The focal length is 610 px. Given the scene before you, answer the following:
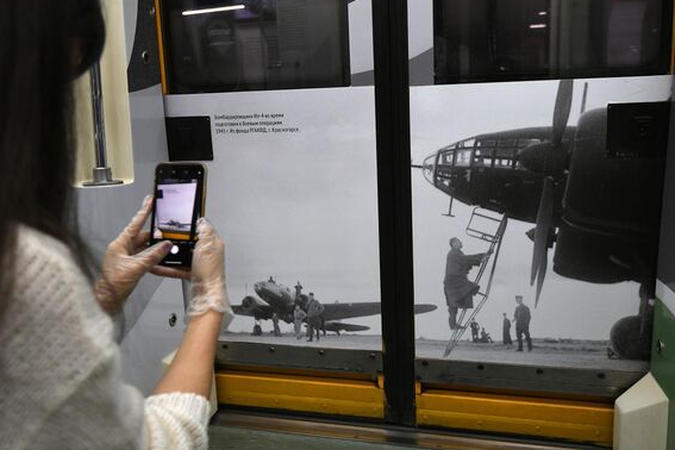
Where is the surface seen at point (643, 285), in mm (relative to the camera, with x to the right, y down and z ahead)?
(1026, 201, 2039)

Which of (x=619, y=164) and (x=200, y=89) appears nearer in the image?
(x=619, y=164)

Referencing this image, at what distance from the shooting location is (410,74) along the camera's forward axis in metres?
2.08

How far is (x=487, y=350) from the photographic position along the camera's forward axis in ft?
7.30

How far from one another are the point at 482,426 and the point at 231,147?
1407mm

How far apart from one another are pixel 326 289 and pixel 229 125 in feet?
2.40

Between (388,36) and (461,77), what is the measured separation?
0.94 ft

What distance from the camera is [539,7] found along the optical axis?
6.43 feet

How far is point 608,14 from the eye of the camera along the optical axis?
6.25ft

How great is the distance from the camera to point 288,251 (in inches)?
93.9

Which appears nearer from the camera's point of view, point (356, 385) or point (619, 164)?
point (619, 164)

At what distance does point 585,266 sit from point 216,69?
1533 mm

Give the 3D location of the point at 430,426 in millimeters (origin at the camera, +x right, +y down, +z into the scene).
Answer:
(352, 761, 2345)

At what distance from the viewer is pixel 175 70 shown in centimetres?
240

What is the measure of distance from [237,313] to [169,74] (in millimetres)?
990

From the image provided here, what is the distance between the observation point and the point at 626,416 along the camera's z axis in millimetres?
1996

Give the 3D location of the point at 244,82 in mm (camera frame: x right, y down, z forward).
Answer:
(-354, -544, 2328)

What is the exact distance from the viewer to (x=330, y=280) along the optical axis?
2.36 m

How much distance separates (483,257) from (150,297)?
1234 mm

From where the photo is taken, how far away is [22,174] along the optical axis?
579mm
